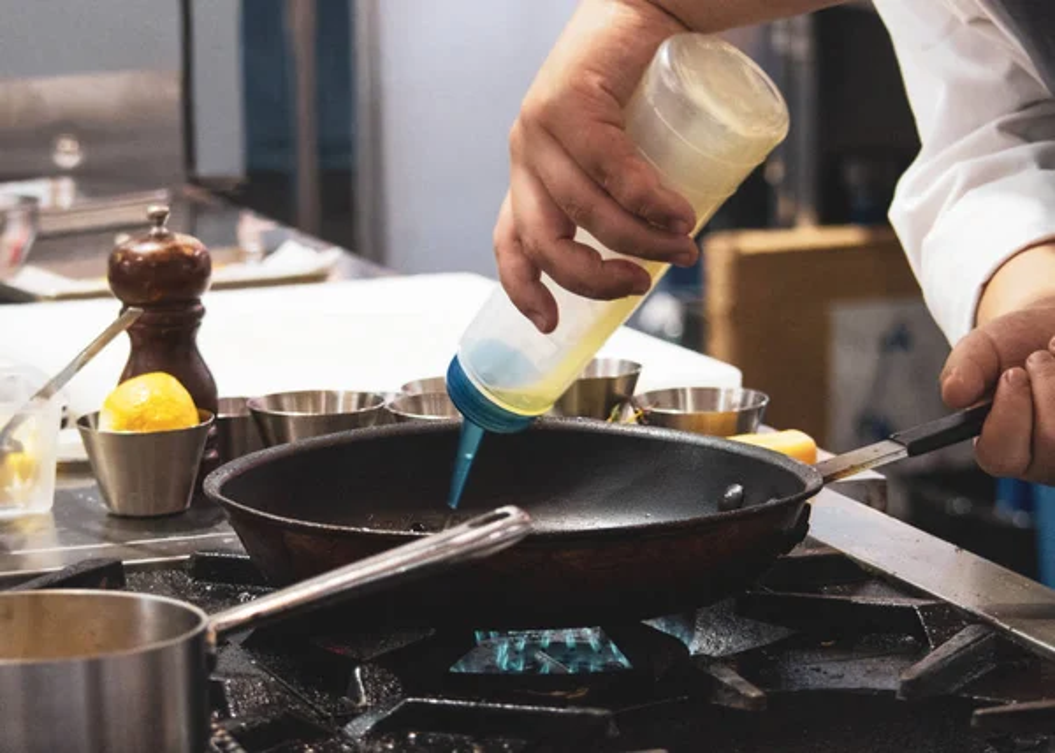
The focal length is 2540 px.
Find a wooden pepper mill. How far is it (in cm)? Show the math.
Position in the image: (167, 310)
Edge pixels: (146, 212), (199, 482)
Span in pixels = sqrt((199 - 146)^2 + (482 - 212)^2) = 275 px
Actual span: about 15.9 cm
Depth = focal length * actual span / span in pixels = 2540 * 15.9 / 275 = 146.9 cm
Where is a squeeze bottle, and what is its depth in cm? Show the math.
Position in the image: (693, 160)
Edge pixels: (465, 442), (749, 58)
Span in pixels = sqrt((749 - 465)^2 + (442 - 58)^2) = 478 px
Actual span: about 22.6 cm
Depth = focal length * actual span / span in pixels = 2540 * 22.6 / 478 = 120.1 cm
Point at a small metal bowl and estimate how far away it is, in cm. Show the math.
Position in the image: (702, 410)
Edge pixels: (635, 409), (763, 410)
Span in pixels = sqrt((763 - 635)^2 + (410 - 409)^2) = 128 px
Actual span: about 7.5 cm
Depth = focal length * actual span / span in pixels = 2540 * 7.5 / 128 = 148.8 cm
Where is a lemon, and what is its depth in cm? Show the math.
Position in the image: (148, 405)
Edge pixels: (101, 410), (192, 402)
Span in pixels = sqrt((192 - 101)^2 + (410 - 402)^2) = 91 px
Actual span: about 5.1 cm
Depth = focal length * actual span / span in pixels = 2540 * 5.1 / 91 = 142.4 cm
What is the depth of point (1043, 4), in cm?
148.8
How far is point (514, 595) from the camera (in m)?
1.133
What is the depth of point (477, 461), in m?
1.350
